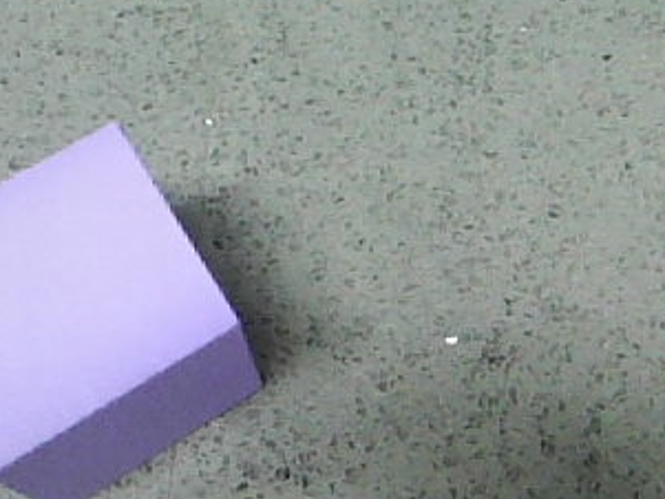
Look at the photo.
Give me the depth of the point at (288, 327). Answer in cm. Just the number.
30.2
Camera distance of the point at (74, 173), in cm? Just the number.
25.5
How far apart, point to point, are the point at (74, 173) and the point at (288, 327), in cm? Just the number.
7.9
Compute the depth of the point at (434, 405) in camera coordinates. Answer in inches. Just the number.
11.6
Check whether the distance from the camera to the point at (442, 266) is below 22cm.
No
